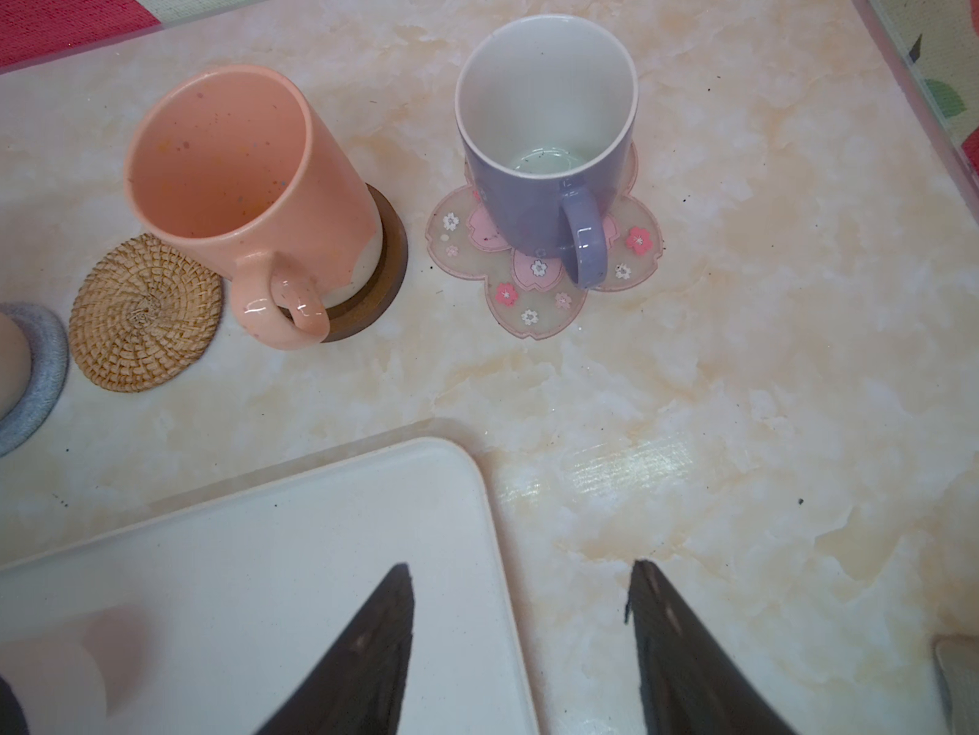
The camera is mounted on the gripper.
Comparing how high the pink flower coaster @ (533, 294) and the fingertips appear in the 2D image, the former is higher.
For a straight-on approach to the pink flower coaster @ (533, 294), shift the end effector 0.9 cm to the right and 0.3 cm up.
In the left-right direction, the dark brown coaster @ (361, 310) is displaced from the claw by 10.0 cm to the left.
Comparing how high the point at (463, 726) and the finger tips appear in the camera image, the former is lower.
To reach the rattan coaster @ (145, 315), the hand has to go left.
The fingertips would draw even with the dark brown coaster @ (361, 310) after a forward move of 18.3 cm.
